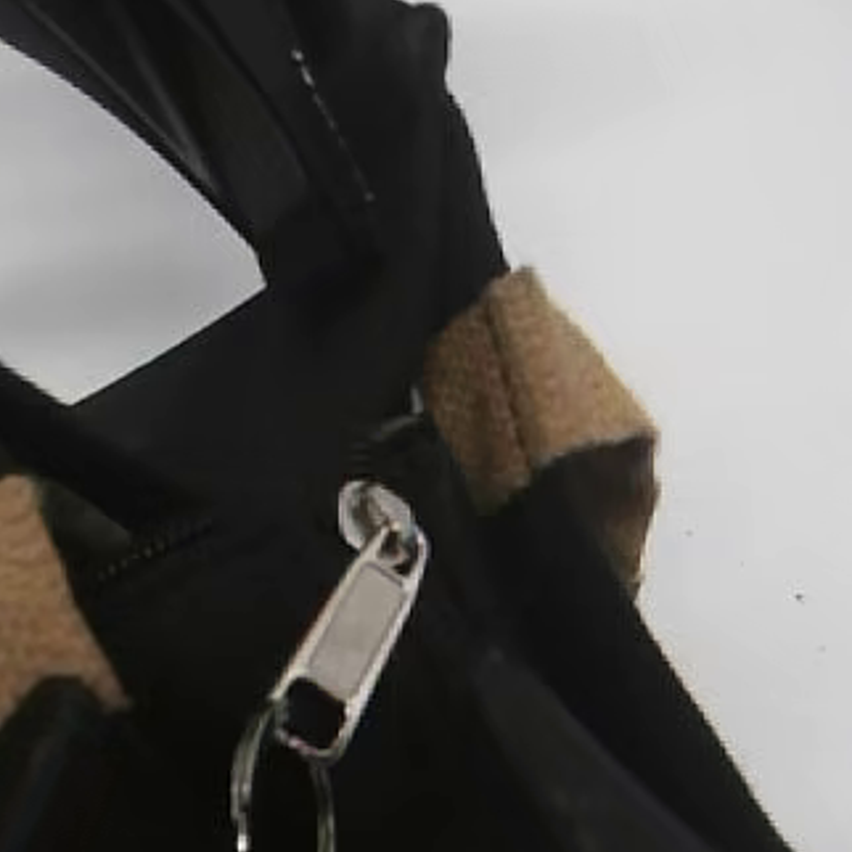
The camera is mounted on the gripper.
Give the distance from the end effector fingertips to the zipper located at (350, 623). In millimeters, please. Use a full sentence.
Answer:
The distance from the fingertips to the zipper located at (350, 623) is 20 millimeters.
